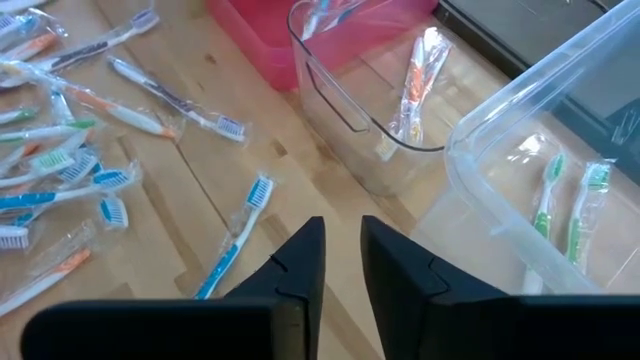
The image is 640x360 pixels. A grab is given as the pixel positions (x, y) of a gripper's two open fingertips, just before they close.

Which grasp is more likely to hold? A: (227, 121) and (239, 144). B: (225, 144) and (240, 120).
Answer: B

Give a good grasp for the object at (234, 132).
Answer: [[218, 145], [241, 116]]

